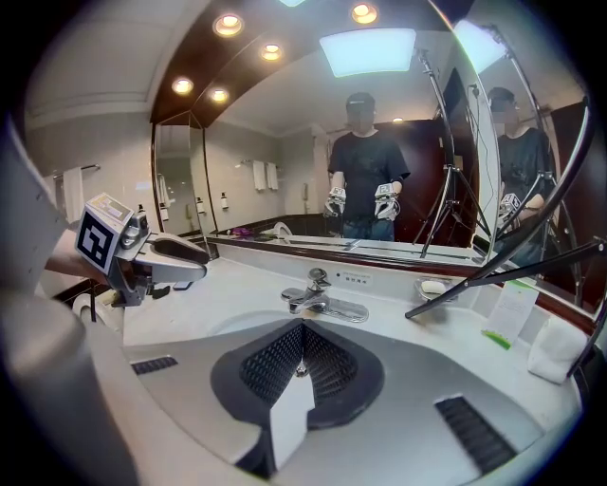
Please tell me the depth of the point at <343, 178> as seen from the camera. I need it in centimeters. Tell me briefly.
The distance from the camera to the point at <343, 178> is 96.1 cm.

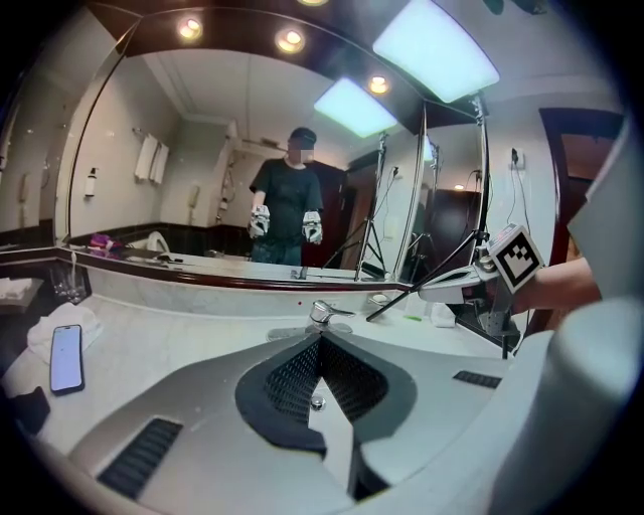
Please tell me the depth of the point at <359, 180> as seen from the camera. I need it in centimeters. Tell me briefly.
The distance from the camera to the point at <359, 180> is 172.3 cm.

